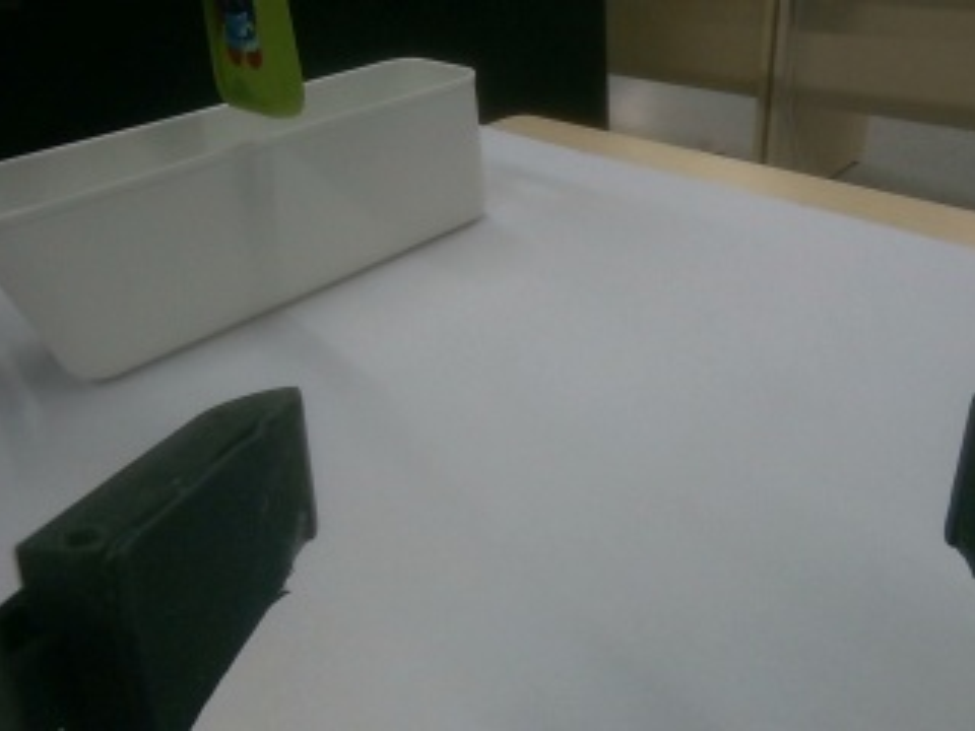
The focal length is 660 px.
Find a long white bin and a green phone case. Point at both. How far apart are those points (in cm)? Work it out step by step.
Long white bin: pixel (147, 233), depth ≈ 31.7 cm
Green phone case: pixel (242, 71), depth ≈ 30.9 cm
Gap in the image plane ≈ 8.9 cm
Depth gap = 31.7 − 30.9 = 0.8 cm
Total distance = √(gap in the image plane² + depth gap²) = √(8.9² + 0.8²) = 8.9 cm
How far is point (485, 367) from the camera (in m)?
0.323
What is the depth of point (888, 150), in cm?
223.0
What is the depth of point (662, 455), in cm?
26.5
